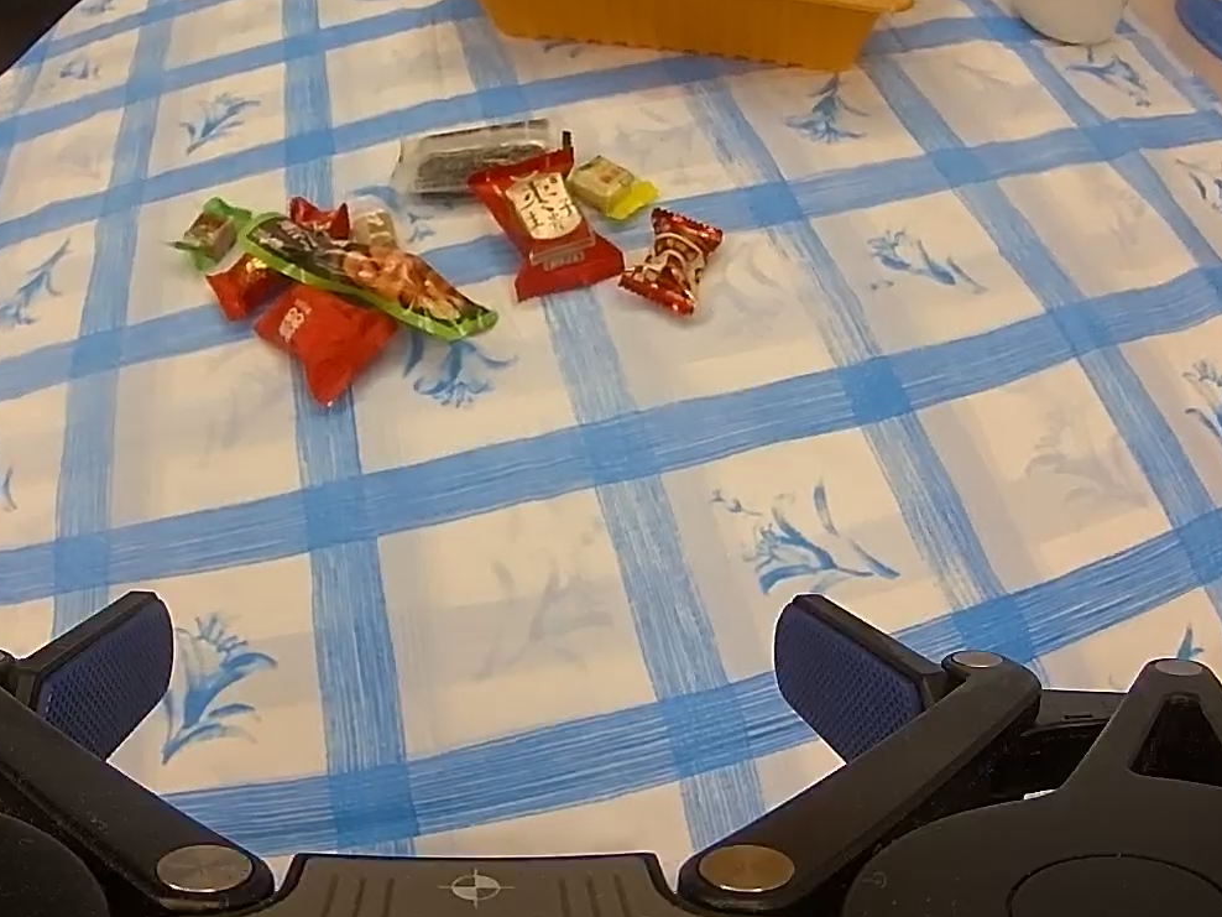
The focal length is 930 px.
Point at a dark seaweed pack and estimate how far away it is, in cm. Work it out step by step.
Position in the image: (471, 156)
Opposite edges: (396, 174), (559, 146)
Size in pixels = √((559 − 396)² + (174 − 146)²) = 165 px
Actual size ≈ 8.2 cm
Depth = focal length × actual size ÷ size in pixels = 930 × 8.2 ÷ 165 = 46.2 cm
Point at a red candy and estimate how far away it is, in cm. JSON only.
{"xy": [672, 261], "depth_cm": 39.2}
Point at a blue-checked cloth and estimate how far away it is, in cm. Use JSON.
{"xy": [601, 515], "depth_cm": 34.1}
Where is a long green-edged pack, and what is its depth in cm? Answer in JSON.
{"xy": [372, 270], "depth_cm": 38.9}
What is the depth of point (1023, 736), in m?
0.075
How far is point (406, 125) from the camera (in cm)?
50.5
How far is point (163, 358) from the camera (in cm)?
42.1
